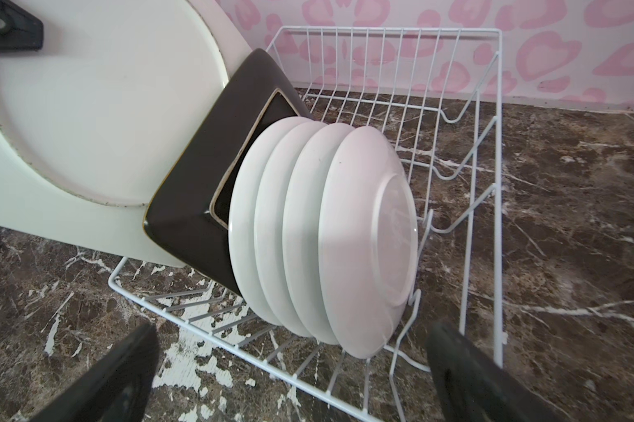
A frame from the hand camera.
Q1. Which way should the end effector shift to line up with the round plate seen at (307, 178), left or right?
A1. right

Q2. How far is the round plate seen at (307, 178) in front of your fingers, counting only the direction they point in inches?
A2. 5.1 in

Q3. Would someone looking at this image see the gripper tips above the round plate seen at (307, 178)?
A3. no

